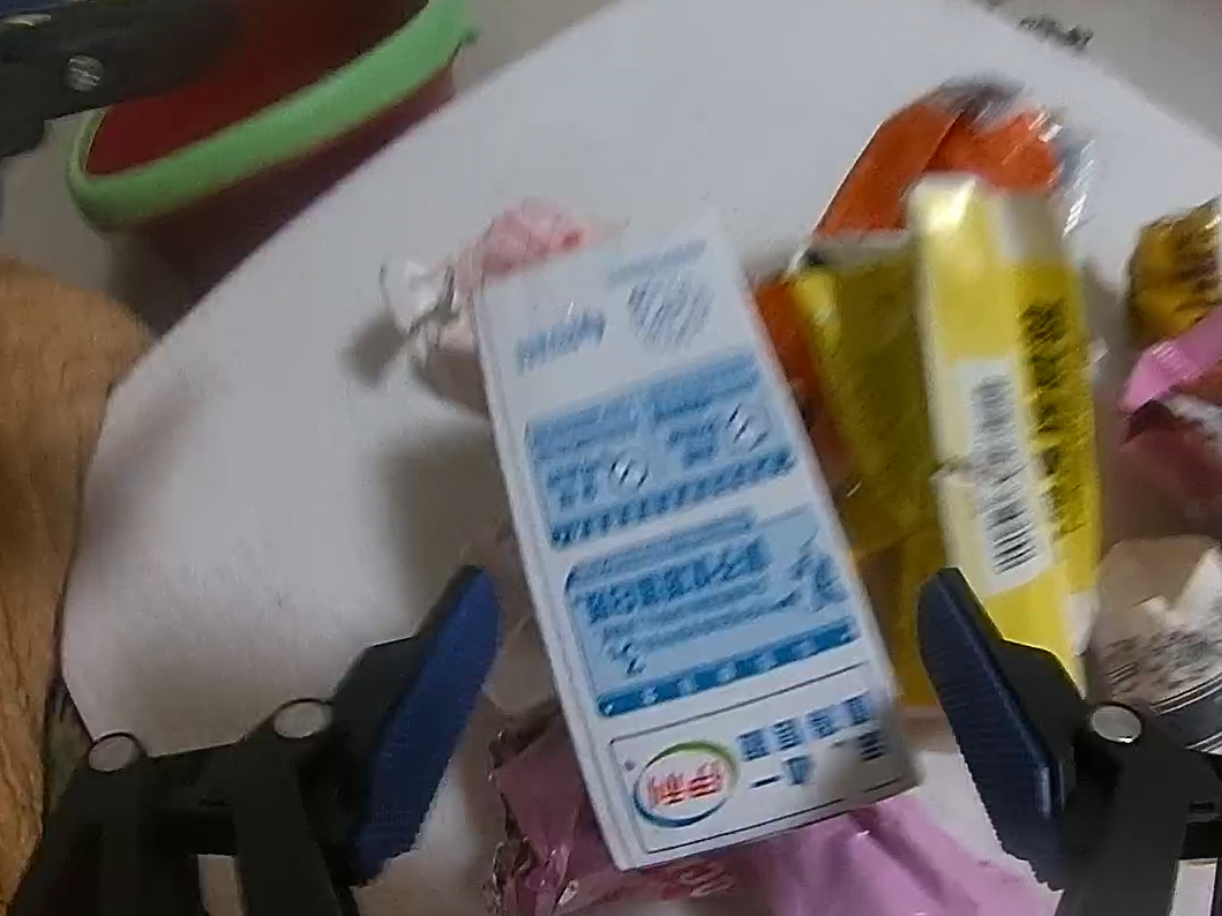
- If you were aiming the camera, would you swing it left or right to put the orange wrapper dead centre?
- Right.
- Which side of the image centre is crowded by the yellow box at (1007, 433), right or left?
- Right.
